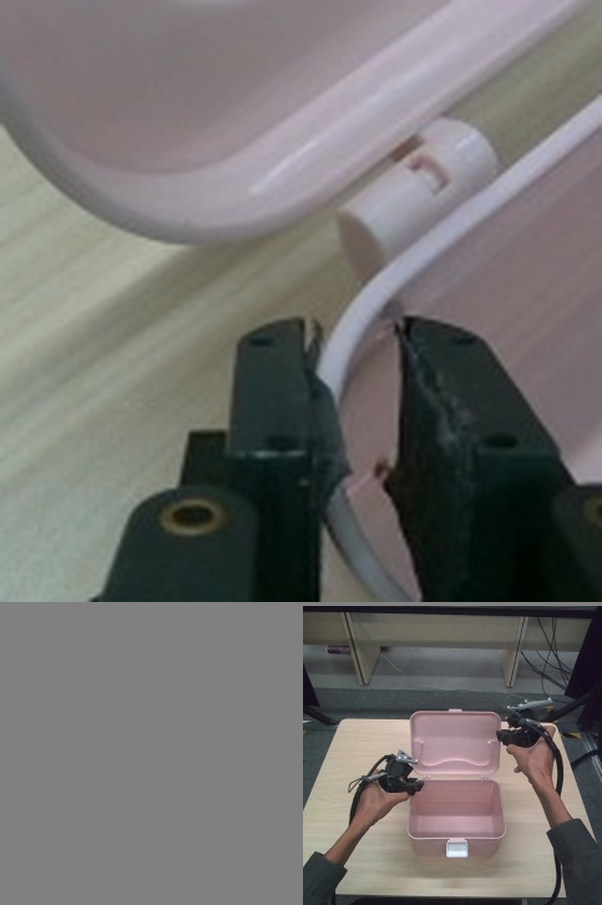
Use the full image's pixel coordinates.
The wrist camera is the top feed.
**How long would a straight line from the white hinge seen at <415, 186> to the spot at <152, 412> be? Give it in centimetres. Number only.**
12.1

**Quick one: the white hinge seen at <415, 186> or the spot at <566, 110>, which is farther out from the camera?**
spot at <566, 110>

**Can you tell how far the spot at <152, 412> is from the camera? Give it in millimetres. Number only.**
212

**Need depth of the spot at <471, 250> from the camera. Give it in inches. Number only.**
4.9

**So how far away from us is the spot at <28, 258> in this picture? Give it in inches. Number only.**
9.0

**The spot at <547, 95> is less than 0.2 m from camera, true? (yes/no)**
no

